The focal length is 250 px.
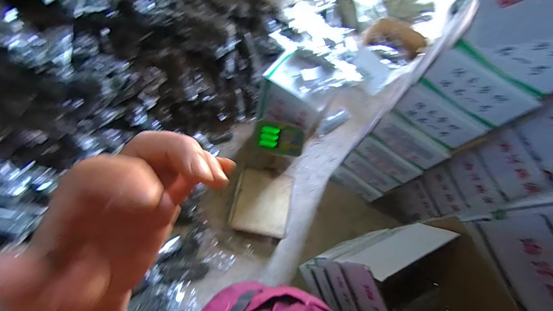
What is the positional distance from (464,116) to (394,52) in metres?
1.19

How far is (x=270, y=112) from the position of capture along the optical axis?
4.183ft

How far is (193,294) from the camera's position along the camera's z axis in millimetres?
1129

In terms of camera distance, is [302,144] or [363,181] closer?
[302,144]

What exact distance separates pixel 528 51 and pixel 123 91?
1394 mm

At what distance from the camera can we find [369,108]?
5.964 ft

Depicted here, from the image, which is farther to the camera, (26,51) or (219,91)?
(219,91)

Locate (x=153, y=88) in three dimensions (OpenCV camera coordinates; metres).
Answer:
(-0.605, -0.331, 1.252)

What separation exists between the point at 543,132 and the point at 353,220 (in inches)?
33.67

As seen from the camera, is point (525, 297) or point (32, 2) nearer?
point (525, 297)

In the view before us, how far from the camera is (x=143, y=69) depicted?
3.799 feet

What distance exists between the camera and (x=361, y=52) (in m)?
1.82

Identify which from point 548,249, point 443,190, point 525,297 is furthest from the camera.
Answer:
point 443,190

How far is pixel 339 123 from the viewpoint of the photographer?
1639 mm

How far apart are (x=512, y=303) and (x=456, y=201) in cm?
54.6

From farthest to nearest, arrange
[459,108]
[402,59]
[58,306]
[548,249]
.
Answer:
[402,59]
[459,108]
[548,249]
[58,306]

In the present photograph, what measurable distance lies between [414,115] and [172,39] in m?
1.16

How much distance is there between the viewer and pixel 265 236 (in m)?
1.30

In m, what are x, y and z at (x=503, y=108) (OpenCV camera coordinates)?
(0.632, -0.132, 0.707)

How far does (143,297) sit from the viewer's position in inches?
42.10

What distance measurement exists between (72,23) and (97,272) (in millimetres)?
1126

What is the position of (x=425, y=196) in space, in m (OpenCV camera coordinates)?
(0.743, 0.205, 1.263)

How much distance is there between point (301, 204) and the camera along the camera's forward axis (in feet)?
4.81
